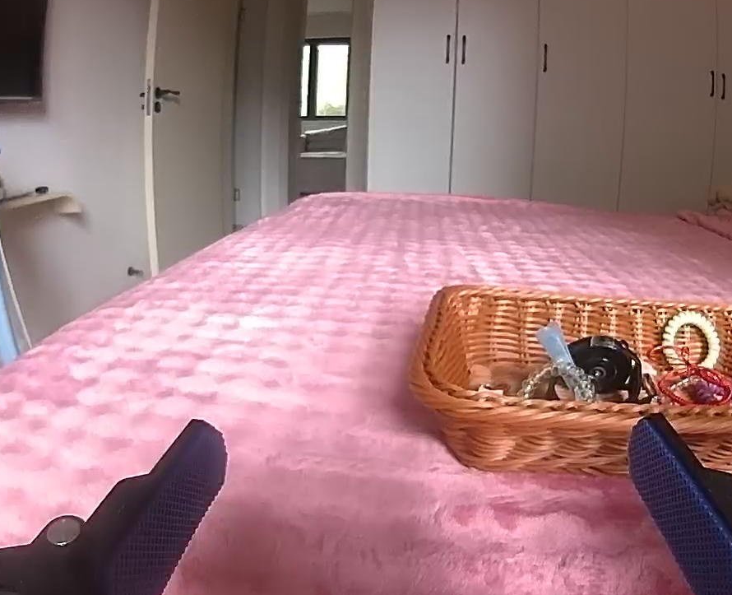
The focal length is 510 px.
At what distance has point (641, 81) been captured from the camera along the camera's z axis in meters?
1.833

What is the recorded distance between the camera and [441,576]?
0.637 ft

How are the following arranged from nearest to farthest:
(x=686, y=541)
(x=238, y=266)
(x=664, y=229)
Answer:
(x=686, y=541) < (x=238, y=266) < (x=664, y=229)

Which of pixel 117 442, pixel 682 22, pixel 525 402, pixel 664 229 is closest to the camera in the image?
pixel 525 402

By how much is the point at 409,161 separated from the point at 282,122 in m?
2.071

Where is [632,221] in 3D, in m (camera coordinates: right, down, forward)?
(0.670, -0.191, 1.149)

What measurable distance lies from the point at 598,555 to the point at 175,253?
2.458m

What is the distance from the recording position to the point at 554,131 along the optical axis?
196.9 cm

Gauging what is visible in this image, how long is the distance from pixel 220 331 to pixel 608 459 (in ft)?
1.120

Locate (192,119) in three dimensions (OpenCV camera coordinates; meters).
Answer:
(-0.915, -0.902, 2.407)

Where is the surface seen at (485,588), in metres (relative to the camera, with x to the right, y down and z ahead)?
(0.047, 0.124, 0.186)

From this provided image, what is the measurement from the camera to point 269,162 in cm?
390.3

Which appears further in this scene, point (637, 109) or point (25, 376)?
point (637, 109)

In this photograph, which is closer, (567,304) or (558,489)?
(558,489)

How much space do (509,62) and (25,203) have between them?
1.934 metres

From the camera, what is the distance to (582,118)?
6.334 feet

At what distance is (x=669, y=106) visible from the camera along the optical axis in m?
1.843

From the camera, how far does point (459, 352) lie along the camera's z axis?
368 mm

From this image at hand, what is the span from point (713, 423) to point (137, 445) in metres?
0.320

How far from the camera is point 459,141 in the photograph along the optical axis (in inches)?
80.27

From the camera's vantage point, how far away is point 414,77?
197.7 centimetres

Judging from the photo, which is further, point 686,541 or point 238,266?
point 238,266

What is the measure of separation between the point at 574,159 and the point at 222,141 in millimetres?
1979
